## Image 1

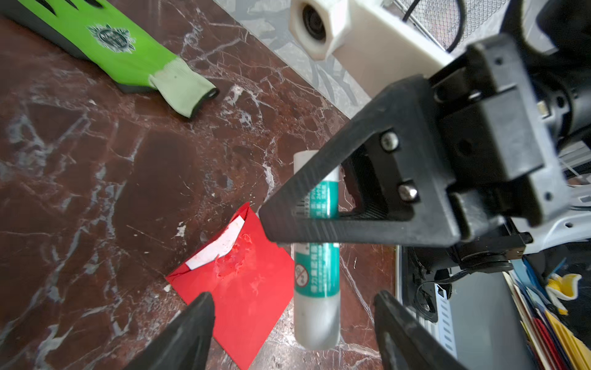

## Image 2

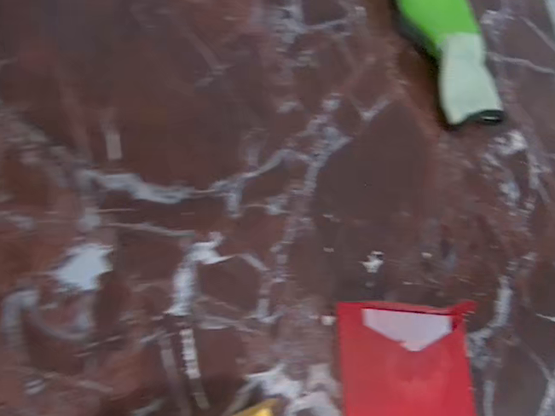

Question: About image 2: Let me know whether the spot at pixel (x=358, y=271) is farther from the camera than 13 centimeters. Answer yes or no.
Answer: yes

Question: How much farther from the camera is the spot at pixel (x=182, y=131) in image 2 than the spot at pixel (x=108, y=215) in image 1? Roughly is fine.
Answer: 9 centimeters

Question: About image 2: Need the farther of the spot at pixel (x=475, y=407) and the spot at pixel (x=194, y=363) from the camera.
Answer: the spot at pixel (x=475, y=407)

